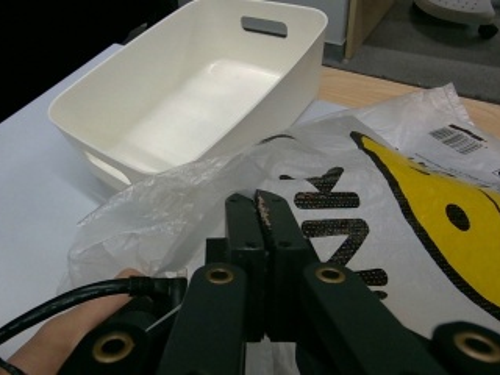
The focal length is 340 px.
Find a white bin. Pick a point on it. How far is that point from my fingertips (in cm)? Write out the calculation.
Where the fingertips would meet: at (246, 213), depth: about 11.2 cm
White bin: at (207, 85), depth: about 47.7 cm
Forward = object depth - fingertip depth = 47.7 - 11.2 = 36.5 cm
Right of the fingertips: about -2.6 cm
Down from the fingertips: about -15.4 cm
Total distance = sqrt(forward^2 + right^2 + down^2) = sqrt(36.5^2 + (-2.6)^2 + (-15.4)^2) = 39.7 cm
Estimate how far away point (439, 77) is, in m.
1.293
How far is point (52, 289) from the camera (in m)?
0.318
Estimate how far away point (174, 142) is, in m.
0.415
